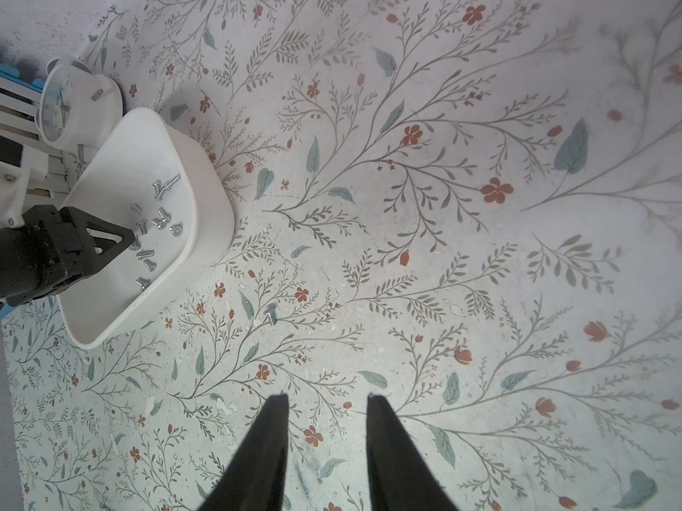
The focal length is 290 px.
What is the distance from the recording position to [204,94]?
0.322 metres

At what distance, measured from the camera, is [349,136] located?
10.09 inches

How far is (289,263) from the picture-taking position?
280 mm

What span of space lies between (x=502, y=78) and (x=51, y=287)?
1.369 ft

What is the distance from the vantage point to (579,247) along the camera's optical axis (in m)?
0.197

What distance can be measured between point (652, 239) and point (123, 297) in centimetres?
52.4

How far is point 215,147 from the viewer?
316 mm

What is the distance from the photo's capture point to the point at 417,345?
23.5 cm

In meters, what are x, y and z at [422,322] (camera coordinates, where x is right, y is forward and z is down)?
(0.064, 0.234, 0.050)

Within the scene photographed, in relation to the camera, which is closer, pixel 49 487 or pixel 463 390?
pixel 463 390

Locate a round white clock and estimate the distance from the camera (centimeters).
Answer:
(59, 105), 36.0 centimeters

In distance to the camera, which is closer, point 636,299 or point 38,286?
point 636,299

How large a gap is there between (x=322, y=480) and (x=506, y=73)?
0.350 metres

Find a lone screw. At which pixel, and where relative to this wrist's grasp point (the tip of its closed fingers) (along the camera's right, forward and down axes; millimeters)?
(270, 315), offset (-66, 185, 7)

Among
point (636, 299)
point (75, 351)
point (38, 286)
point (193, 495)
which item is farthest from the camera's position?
point (75, 351)

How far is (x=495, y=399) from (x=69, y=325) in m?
0.439

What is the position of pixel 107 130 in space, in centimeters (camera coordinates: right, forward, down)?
(-31.2, 36.0, -15.5)

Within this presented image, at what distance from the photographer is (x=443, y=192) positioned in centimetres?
22.8

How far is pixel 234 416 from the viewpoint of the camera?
30.7 cm
